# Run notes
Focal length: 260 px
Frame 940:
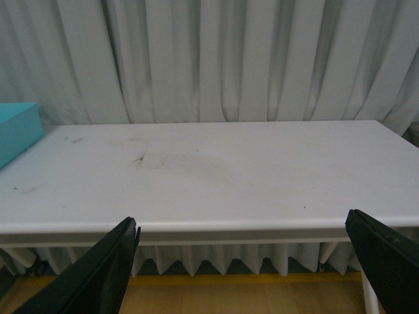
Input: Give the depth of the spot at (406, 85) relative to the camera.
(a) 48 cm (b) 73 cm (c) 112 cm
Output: b
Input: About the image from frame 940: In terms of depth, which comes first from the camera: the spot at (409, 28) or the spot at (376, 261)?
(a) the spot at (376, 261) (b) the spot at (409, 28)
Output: a
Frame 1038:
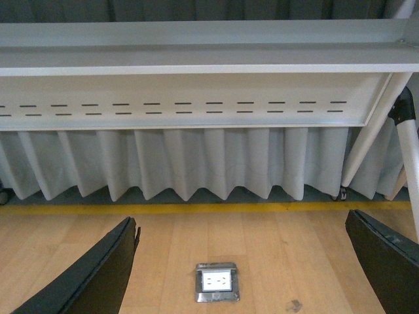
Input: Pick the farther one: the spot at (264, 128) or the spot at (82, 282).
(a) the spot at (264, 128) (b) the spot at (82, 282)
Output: a
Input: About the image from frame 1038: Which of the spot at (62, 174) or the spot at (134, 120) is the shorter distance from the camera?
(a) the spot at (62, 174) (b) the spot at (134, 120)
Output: b
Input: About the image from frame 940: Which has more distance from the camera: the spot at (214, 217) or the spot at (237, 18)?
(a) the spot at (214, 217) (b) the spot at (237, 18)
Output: b
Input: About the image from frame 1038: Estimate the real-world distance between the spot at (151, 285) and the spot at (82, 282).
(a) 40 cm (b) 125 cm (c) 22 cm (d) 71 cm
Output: d
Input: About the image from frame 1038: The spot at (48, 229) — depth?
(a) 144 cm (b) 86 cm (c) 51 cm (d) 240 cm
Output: b
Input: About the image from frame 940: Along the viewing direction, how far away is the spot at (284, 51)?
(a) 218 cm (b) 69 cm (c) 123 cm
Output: b
